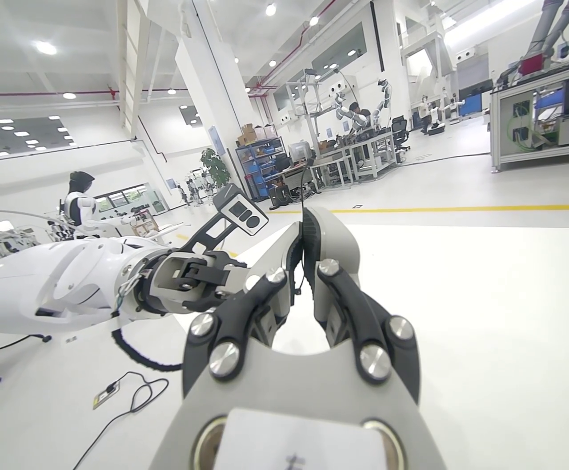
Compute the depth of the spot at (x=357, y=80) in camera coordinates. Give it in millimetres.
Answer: 5784
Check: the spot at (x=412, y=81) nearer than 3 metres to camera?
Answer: no
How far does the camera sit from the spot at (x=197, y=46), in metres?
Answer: 4.012
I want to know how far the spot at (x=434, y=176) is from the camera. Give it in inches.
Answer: 118.9
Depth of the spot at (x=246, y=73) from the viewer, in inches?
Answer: 252.9
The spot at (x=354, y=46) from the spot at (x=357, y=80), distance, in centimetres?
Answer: 92.3
